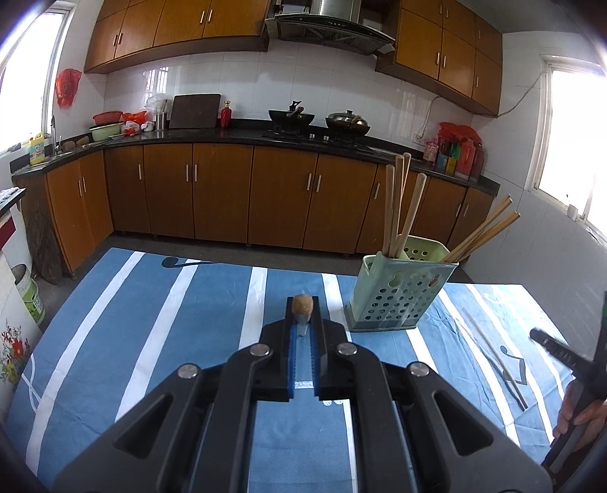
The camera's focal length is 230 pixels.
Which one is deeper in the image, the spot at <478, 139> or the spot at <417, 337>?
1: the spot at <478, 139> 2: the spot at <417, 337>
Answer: 1
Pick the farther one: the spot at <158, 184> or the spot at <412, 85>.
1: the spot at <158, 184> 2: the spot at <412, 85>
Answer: 2
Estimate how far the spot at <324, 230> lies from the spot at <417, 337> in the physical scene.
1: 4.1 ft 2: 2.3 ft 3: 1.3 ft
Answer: 1
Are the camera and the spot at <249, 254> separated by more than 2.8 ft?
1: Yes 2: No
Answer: 1
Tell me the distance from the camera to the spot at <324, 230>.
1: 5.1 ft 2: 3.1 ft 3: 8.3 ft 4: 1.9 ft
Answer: 1
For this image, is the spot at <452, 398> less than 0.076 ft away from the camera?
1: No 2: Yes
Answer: 1
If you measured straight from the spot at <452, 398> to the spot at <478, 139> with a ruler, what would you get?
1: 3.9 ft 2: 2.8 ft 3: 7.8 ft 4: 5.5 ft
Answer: 3
